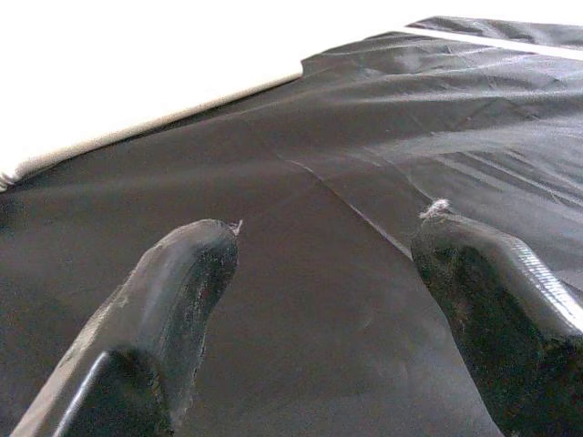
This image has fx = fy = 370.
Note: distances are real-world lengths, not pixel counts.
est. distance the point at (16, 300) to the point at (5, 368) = 2.2 inches
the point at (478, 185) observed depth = 10.8 inches
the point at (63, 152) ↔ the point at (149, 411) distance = 16.8 inches
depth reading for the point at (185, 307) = 2.7 inches
